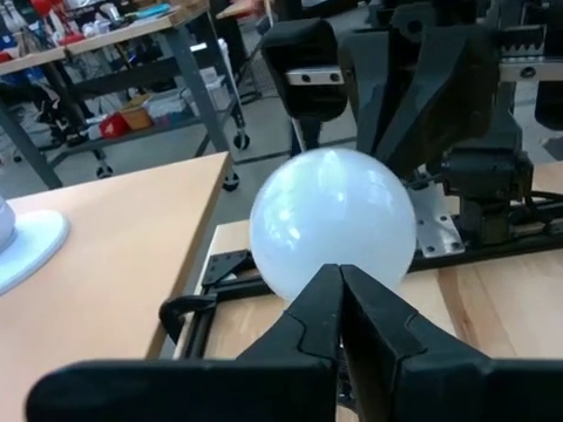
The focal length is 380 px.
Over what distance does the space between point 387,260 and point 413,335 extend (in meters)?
0.067

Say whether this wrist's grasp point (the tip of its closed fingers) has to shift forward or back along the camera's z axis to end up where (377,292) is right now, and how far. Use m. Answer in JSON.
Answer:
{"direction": "back", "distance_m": 0.026}

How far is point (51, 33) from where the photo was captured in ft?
6.525

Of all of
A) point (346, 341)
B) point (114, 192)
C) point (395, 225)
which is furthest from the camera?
point (114, 192)

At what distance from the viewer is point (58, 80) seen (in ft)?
8.658

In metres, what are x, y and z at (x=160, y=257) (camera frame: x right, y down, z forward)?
(-0.198, 0.076, 0.635)

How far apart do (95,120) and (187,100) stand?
31.38 inches

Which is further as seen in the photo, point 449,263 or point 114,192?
point 114,192

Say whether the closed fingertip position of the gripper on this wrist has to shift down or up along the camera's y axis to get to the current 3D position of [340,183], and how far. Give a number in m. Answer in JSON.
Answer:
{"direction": "up", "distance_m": 0.030}

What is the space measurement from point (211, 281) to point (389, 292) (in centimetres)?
46.3

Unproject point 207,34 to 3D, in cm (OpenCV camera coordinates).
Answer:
(-46.3, -110.7, 241.6)

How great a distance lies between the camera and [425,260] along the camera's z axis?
454 millimetres

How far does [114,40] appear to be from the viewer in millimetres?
1895

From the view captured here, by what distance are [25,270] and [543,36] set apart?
0.801 metres

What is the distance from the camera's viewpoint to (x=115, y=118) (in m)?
2.482

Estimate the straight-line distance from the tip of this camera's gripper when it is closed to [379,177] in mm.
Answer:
45

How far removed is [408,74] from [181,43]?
1.969 metres

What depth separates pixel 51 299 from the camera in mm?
625

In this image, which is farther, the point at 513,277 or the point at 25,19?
the point at 25,19

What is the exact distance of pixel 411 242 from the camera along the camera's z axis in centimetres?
13.5

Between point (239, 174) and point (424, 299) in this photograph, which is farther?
point (239, 174)

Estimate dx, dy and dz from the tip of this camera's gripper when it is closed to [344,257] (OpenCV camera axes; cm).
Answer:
(0.4, -0.5, 1.5)

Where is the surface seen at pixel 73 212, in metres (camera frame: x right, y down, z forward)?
(-0.462, 0.004, 0.872)

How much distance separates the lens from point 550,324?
0.359m

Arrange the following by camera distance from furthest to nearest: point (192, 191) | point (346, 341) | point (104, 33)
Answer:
point (104, 33) > point (192, 191) > point (346, 341)

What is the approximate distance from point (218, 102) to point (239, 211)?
69.3cm

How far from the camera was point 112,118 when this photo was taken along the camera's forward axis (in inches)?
97.82
